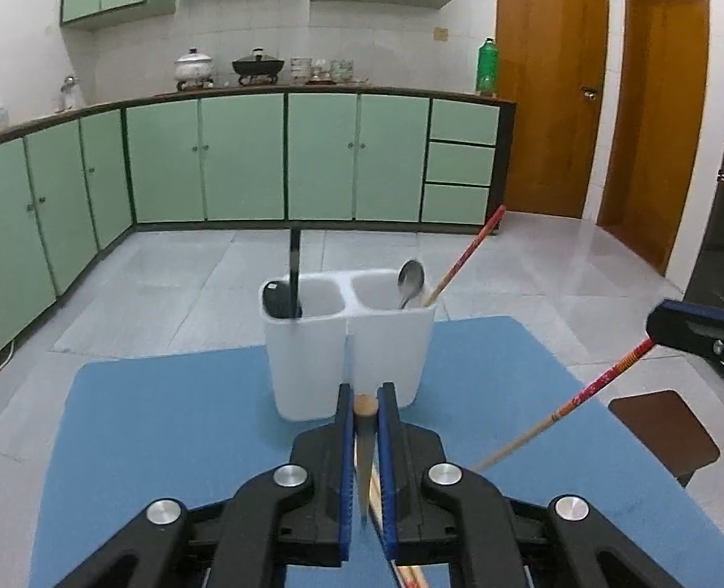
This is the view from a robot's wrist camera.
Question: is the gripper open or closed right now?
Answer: Nearly closed, around a stick.

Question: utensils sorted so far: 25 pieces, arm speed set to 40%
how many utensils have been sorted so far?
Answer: 25 pieces

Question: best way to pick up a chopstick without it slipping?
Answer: Grip it gently near the middle.

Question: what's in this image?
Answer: A robot gripper over a blue-topped table with a white utensil holder on it, in a kitchen with green cabinets.

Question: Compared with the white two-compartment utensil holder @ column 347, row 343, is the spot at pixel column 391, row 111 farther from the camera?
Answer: yes

